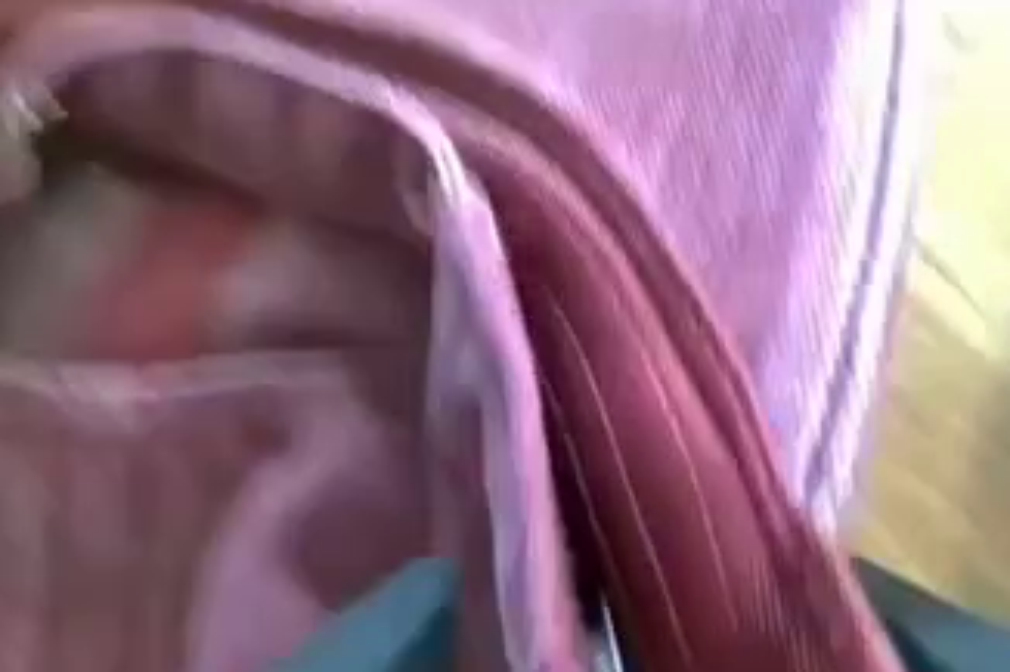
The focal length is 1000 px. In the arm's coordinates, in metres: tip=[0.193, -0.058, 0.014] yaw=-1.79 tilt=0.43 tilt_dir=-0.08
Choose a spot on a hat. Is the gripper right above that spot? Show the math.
Hat: pixel (633, 608)
Spot straight below the gripper: (650, 594)
Offset right in the picture ≈ -0.002 m
Offset up in the picture ≈ 0.000 m
Picture right, in the arm's axes = (cos(yaw), sin(yaw)) = (cos(-1.79), sin(-1.79)) = (-0.217, -0.976)
Picture up, in the arm's axes = (-sin(yaw), cos(yaw)) = (0.976, -0.217)
Move = offset right × picture right + offset up × picture up = -0.002 × (-0.217, -0.976) + 0.000 × (0.976, -0.217) = (0.000, 0.002) m
Target = tip + move = (0.193, -0.058) + (0.000, 0.002) = (0.193, -0.056) m
Distance to move = √(0.000² + 0.002²) = 0.002 m
Lined up (within 0.02 m)? 0.002 < 0.02, so yes
